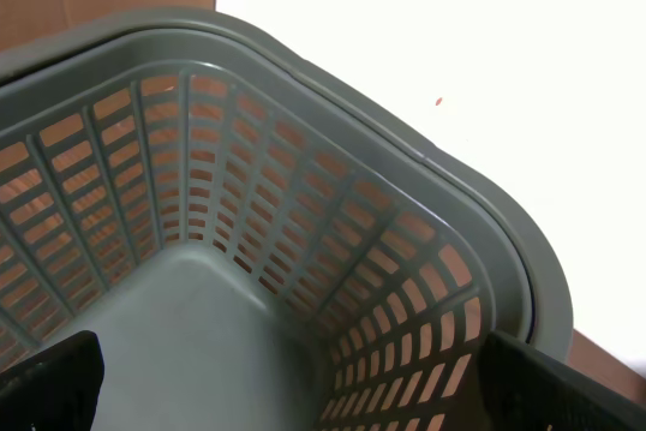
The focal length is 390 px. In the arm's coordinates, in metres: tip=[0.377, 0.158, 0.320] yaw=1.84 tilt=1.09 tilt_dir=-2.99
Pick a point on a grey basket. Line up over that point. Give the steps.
Grey basket: at (153, 144)
Spot straight below the gripper: below the image
Gap right in the image ≈ -0.072 m
Gap up in the image ≈ 0.181 m
Image right, in the arm's axes = (cos(yaw), sin(yaw)) = (cos(1.84), sin(1.84)) = (-0.266, 0.964)
Image up, in the arm's axes = (-sin(yaw), cos(yaw)) = (-0.964, -0.266)
Move = gap right · image right + gap up · image up = -0.072 · (-0.266, 0.964) + 0.181 · (-0.964, -0.266) = (-0.155, -0.118) m
Goal = tip + move = (0.377, 0.158) + (-0.155, -0.118) = (0.222, 0.040) m
Distance to move = √((-0.155)² + (-0.118)²) = 0.195 m
Lined up already (within 0.02 m)? 0.195 ≥ 0.02, so no
